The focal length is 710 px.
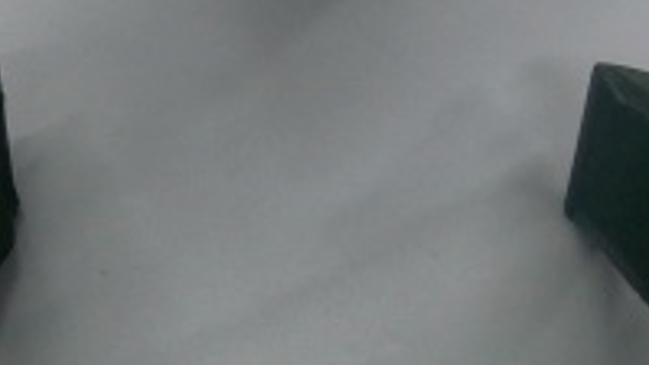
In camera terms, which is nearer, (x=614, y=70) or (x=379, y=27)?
(x=614, y=70)

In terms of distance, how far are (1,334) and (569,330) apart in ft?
0.254

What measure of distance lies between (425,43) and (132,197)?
52mm

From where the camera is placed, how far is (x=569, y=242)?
4.24 inches

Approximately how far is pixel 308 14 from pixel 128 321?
0.055 meters

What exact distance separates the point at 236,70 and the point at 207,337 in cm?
4.1

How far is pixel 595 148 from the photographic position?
93 mm

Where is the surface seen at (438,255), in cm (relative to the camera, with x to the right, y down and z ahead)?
(1.6, 1.0, 10.5)

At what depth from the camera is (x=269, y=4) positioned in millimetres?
114

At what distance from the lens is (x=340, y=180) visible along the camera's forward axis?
0.106 metres

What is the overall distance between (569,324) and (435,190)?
0.025 meters

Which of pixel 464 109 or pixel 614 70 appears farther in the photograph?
pixel 464 109

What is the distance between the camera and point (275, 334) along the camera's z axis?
0.098 m

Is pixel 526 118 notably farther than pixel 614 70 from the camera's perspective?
Yes

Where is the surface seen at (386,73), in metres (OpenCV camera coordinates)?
(0.009, -0.017, 0.113)

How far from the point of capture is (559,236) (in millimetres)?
108

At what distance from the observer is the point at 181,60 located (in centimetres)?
10.9

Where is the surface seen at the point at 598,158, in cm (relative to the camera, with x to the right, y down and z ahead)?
(3.4, -0.3, 9.3)

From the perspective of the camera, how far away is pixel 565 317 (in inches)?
4.10

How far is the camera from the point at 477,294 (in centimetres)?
10.4
